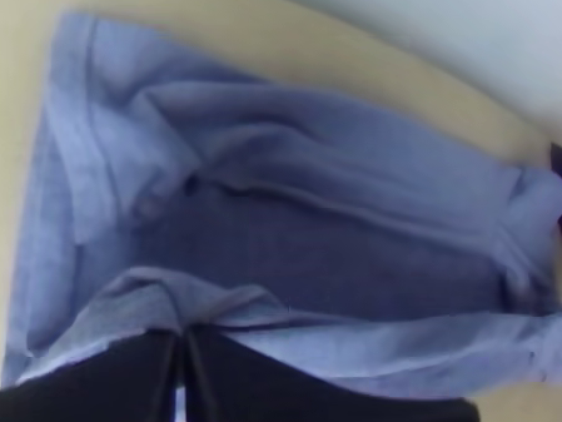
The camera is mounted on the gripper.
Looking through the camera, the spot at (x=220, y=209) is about 22.7 centimeters away.
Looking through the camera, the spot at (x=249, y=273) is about 23.3 centimeters away.
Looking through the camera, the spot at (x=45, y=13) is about 20.5 centimeters away.
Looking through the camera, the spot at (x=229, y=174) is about 23.0 centimeters away.
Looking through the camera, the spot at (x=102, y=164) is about 18.2 centimeters away.
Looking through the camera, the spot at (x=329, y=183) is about 27.5 centimeters away.
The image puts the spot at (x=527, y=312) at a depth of 42.8 centimeters.
